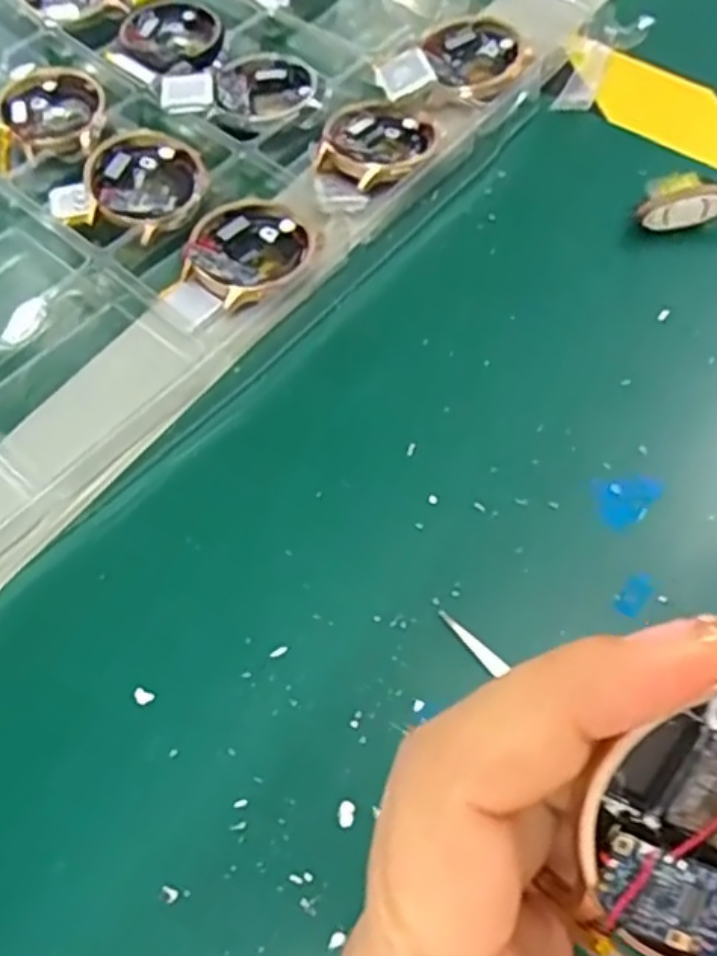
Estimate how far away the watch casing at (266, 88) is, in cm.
34.8
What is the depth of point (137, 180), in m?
0.316
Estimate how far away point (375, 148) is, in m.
0.319
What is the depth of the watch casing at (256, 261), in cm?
30.3
